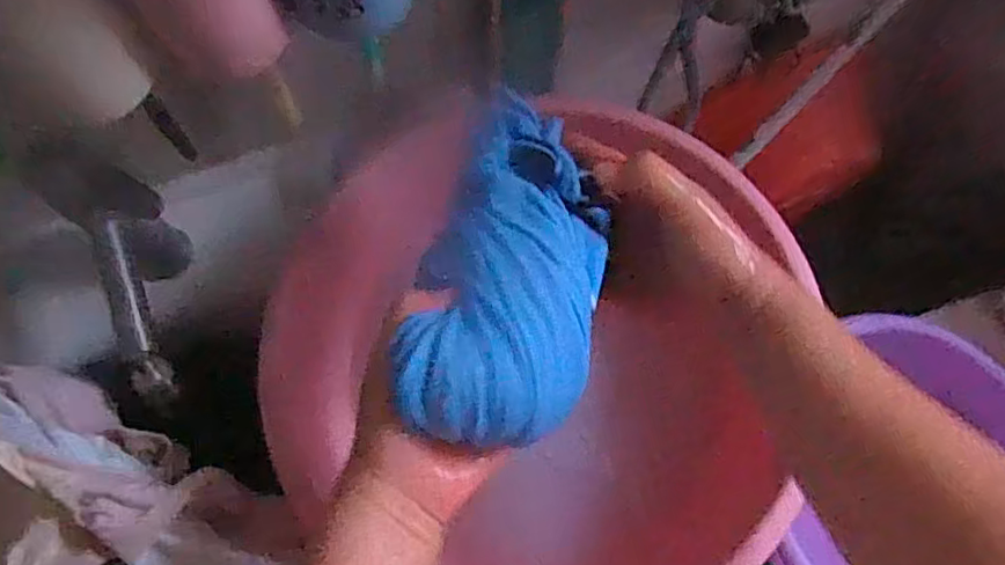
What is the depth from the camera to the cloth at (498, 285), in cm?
36.8
